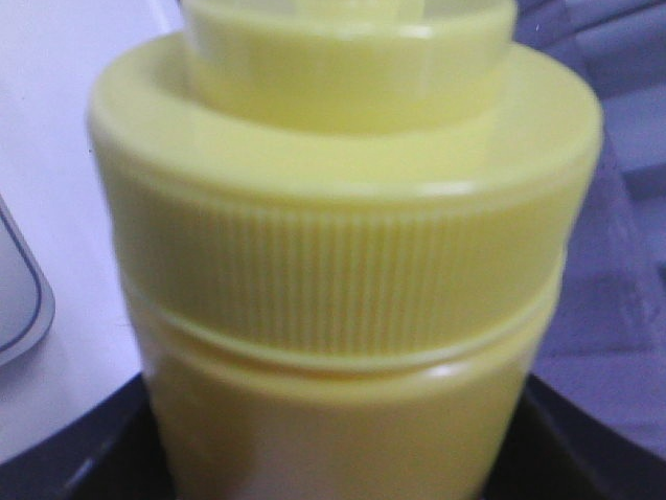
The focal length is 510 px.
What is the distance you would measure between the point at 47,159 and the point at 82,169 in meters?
0.016

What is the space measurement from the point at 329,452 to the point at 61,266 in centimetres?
22.5

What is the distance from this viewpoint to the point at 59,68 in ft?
0.845

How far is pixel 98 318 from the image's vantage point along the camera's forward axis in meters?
0.250

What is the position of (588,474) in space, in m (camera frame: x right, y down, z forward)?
(0.030, 0.027, 0.063)

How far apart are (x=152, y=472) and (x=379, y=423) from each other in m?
0.034

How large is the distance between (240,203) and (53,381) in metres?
0.227

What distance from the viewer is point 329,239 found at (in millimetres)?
45

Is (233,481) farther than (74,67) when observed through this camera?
No

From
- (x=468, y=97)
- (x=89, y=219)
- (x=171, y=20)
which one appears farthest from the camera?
(x=171, y=20)

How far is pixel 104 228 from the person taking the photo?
0.855 ft

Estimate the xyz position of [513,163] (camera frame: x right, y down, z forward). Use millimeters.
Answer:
(35, -17, 99)

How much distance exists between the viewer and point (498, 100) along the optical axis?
0.110m

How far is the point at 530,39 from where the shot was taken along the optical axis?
0.562 metres

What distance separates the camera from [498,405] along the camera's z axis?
0.066 m

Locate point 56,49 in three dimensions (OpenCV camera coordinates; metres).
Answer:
(-0.139, -0.101, 0.259)

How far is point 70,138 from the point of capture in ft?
0.841

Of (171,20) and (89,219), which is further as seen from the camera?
(171,20)

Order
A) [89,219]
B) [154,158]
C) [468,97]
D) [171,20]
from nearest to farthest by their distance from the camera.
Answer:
[154,158] → [468,97] → [89,219] → [171,20]

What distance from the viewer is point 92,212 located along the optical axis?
258 mm

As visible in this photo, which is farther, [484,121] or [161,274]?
[484,121]
